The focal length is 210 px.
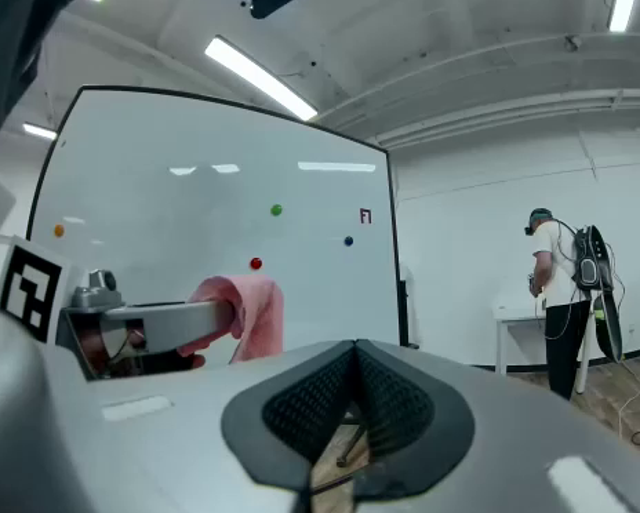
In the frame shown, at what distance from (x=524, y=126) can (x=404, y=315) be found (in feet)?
8.73

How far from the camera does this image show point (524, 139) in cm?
141.4

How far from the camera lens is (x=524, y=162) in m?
1.44

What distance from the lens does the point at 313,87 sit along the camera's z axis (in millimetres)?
2329

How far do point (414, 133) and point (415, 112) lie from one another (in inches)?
19.09

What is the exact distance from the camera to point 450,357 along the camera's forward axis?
1998 millimetres

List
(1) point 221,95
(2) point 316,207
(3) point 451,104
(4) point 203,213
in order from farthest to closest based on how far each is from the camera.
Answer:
(1) point 221,95 → (3) point 451,104 → (2) point 316,207 → (4) point 203,213

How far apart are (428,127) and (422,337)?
2.42 meters

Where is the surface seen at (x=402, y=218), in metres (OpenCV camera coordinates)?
(1.041, -0.482, 2.488)

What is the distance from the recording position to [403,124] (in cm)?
220.2

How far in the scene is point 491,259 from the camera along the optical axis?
1736mm

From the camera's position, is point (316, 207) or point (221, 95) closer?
point (316, 207)

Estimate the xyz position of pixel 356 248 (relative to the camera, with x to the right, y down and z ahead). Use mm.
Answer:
(123, -25, 700)

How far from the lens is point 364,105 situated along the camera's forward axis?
238.8cm

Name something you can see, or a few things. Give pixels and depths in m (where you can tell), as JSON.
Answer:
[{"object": "cloth", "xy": [243, 313]}, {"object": "whiteboard", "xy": [215, 233], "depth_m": 0.536}]

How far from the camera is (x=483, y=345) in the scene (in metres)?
1.75

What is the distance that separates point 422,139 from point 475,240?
1.29 meters

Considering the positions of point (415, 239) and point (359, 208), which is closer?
point (359, 208)
